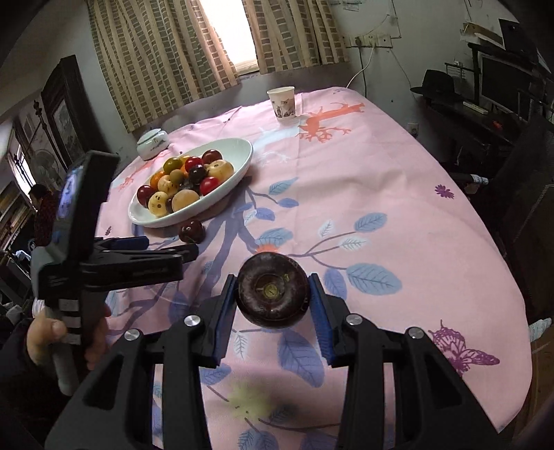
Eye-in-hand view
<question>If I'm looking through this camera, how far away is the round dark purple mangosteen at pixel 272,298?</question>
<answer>Roughly 4.2 in.</answer>
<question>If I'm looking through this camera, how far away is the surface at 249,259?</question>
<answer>Roughly 4.7 in.</answer>
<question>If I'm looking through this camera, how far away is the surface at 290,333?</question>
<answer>Roughly 5.7 in.</answer>
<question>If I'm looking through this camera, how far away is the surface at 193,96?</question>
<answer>Roughly 38.1 in.</answer>
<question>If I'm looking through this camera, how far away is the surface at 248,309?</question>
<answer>Roughly 4.1 in.</answer>
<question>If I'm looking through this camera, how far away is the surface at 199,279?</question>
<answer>Roughly 8.4 in.</answer>
